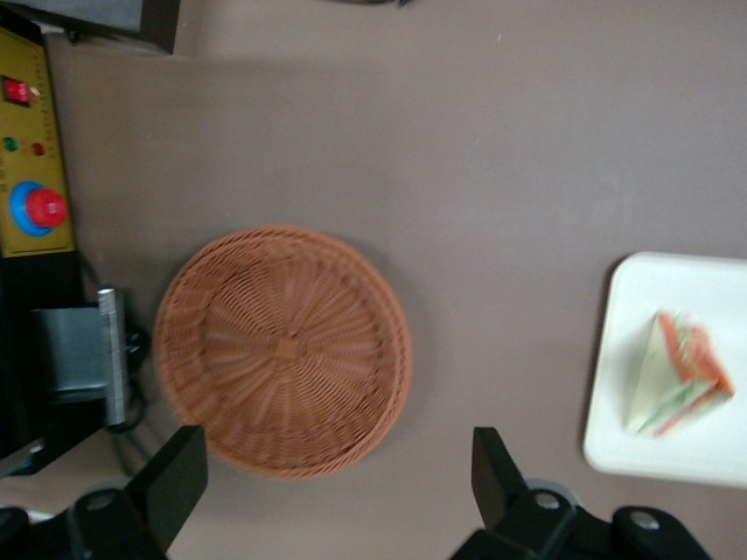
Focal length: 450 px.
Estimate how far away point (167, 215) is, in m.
0.544
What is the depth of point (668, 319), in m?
0.518
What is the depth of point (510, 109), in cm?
50.1
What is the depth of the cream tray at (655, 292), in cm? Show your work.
True size ≈ 27.2 cm
Edges: (663, 478), (682, 256)
Size in pixels = sqrt((682 - 663)^2 + (478 - 256)^2) = 223 px
Depth = focal length * true size / size in pixels = 450 * 27.2 / 223 = 54.9 cm
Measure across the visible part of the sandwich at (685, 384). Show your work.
True size ≈ 12.2 cm
Edges: (672, 431), (702, 327)
Size in pixels = sqrt((702 - 672)^2 + (431 - 327)^2) = 108 px
